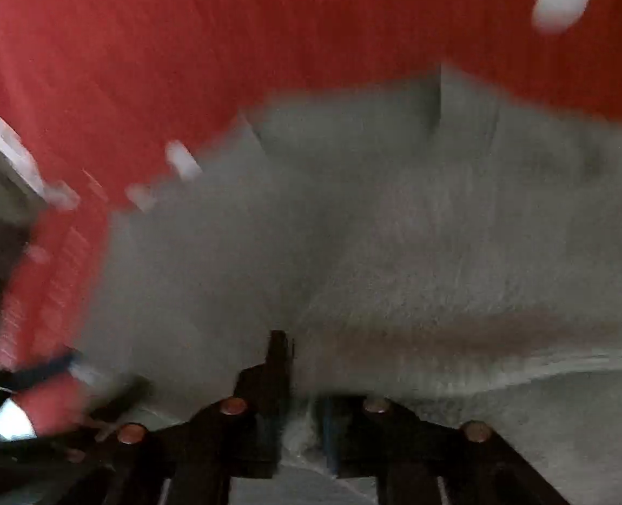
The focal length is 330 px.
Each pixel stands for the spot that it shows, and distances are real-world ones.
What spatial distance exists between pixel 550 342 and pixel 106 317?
317 mm

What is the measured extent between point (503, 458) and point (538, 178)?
0.145m

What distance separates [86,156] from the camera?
0.351 metres

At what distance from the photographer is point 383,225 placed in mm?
177

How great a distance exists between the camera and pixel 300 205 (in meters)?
0.208

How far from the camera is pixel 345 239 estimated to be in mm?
185

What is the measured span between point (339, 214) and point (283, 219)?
0.125ft

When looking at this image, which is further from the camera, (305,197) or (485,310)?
(305,197)

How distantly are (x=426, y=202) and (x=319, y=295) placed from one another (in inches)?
2.98

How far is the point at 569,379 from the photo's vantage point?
0.107 metres

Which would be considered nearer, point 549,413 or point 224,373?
point 549,413

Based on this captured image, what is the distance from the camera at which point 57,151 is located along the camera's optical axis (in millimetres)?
364

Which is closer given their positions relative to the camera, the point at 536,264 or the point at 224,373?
the point at 536,264

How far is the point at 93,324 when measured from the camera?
0.856 ft

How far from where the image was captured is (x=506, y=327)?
12.9 centimetres

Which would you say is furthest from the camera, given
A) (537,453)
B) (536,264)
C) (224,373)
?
(224,373)

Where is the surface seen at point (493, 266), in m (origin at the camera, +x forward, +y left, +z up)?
(0.144, -0.087, -0.007)

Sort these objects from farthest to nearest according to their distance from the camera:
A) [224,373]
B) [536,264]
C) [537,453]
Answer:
1. [224,373]
2. [536,264]
3. [537,453]

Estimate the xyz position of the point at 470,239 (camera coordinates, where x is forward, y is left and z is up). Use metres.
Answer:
(0.153, -0.079, 0.006)

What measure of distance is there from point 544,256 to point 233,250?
0.185m

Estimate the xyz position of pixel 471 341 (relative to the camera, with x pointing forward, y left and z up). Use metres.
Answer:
(0.131, -0.071, -0.039)

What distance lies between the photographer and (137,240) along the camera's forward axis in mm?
274

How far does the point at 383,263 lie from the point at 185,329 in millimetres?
133
